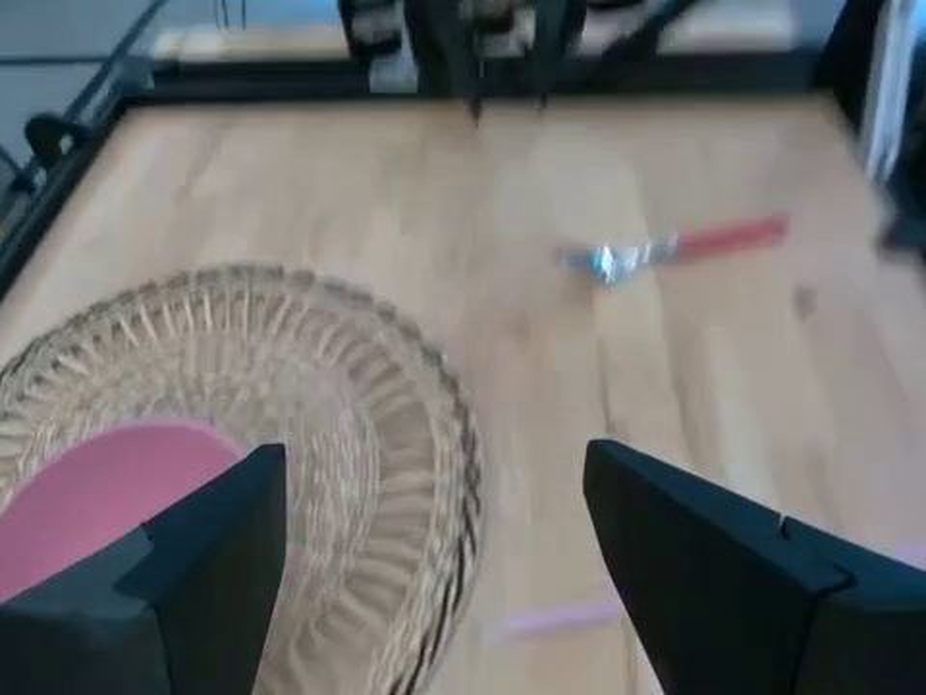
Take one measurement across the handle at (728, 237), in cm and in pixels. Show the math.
Real size ≈ 9.0 cm
Edges: (678, 247), (788, 227)
Size in the image = √((788 - 678)² + (247 - 227)²) = 112 px
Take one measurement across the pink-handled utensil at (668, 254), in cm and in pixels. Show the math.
Real size ≈ 16.9 cm
Edges: (573, 270), (784, 235)
Size in the image = √((784 - 573)² + (270 - 235)²) = 214 px
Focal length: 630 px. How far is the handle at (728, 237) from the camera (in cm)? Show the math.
Distance = focal length · real size / size in the image = 630 · 9.0 / 112 = 50.6 cm
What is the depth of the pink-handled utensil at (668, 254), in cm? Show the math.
Distance = focal length · real size / size in the image = 630 · 16.9 / 214 = 49.8 cm
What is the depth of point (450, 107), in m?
0.64
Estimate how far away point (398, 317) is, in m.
0.47
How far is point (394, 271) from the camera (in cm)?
50.5
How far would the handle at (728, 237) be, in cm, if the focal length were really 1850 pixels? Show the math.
Distance = focal length · real size / size in the image = 1850 · 9.0 / 112 = 148.7 cm
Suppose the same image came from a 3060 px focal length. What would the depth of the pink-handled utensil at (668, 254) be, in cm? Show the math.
Distance = focal length · real size / size in the image = 3060 · 16.9 / 214 = 241.7 cm
